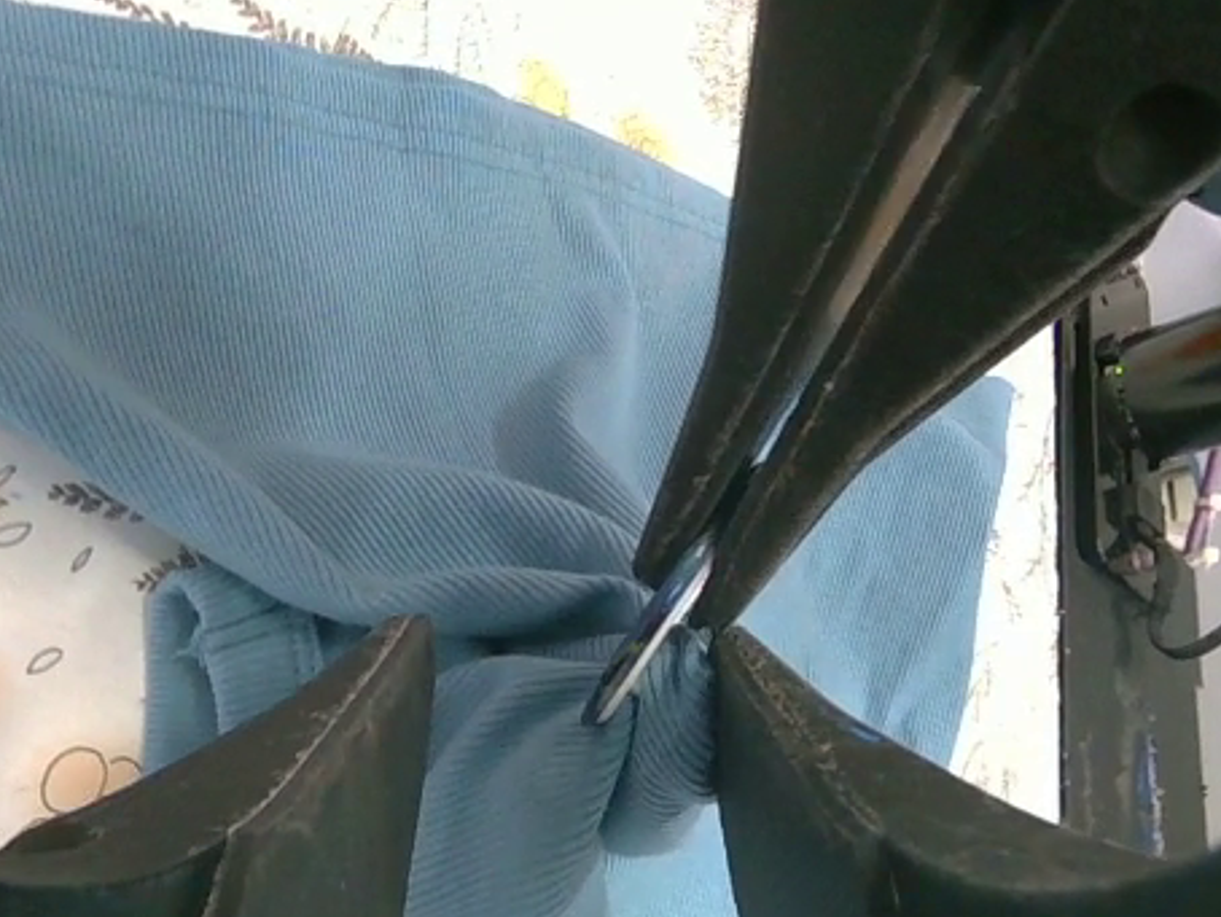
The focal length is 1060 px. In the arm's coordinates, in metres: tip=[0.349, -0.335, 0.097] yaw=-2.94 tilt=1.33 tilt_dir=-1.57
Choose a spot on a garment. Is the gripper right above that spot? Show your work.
Garment: pixel (361, 318)
Going straight down, the gripper lands at: (566, 642)
Gap right in the picture: about -0.002 m
Gap up in the picture: about 0.087 m
Picture right, in the arm's axes = (cos(yaw), sin(yaw)) = (cos(-2.94), sin(-2.94)) = (-0.980, -0.200)
Picture up, in the arm's axes = (-sin(yaw), cos(yaw)) = (0.200, -0.980)
Move = gap right * picture right + gap up * picture up = -0.002 * (-0.980, -0.200) + 0.087 * (0.200, -0.980) = (0.019, -0.085) m
New position = tip + move = (0.349, -0.335) + (0.019, -0.085) = (0.368, -0.420) m
Length of the move = sqrt(0.019^2 + (-0.085)^2) = 0.087 m
Lined up (within 0.02 m)? 0.087 >= 0.02, so no
